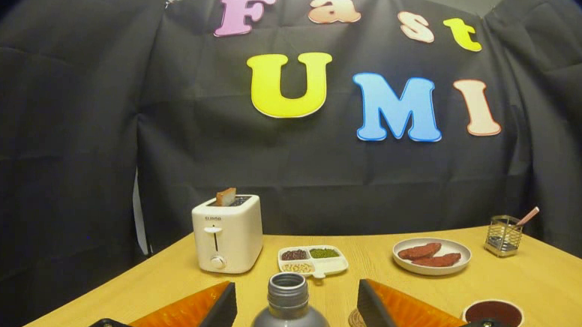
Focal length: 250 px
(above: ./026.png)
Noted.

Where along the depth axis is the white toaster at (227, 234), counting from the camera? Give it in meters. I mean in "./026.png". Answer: 0.424m
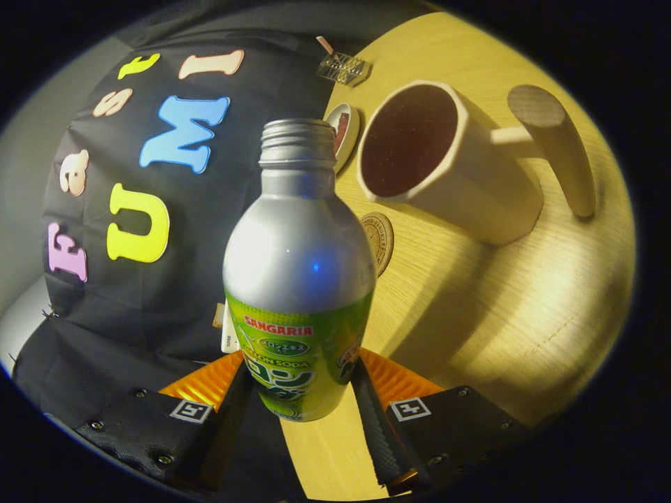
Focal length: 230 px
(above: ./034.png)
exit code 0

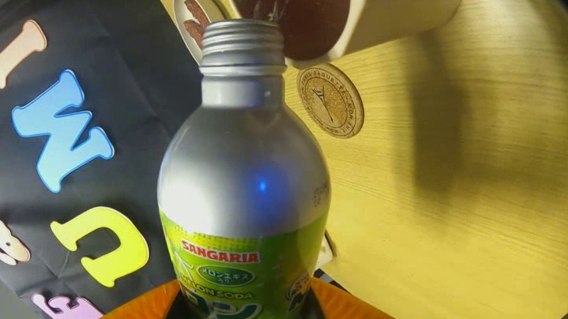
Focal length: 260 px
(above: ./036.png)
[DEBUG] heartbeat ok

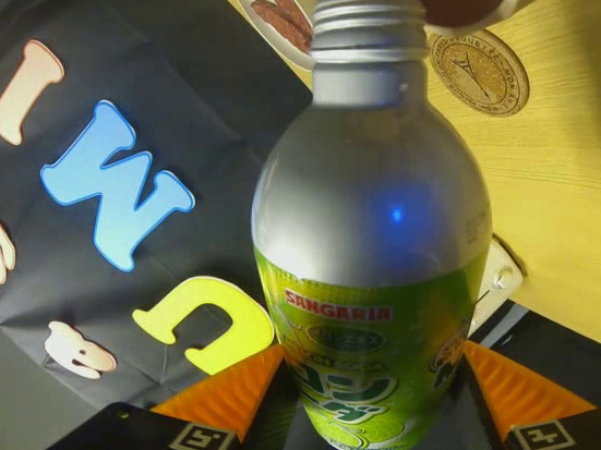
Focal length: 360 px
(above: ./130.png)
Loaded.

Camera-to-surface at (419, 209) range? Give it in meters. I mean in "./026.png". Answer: 0.755m
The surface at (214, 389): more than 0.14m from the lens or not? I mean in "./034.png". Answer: no
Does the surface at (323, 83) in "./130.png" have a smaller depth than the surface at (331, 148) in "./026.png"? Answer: yes
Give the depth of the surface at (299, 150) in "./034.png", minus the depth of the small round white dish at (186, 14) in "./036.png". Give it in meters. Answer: -0.322m
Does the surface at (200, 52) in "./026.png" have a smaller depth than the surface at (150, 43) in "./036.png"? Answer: no
